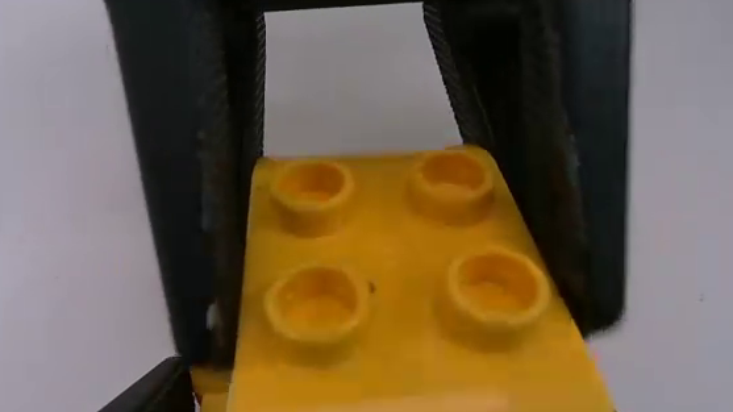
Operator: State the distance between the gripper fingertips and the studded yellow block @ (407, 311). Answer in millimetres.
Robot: 50 mm
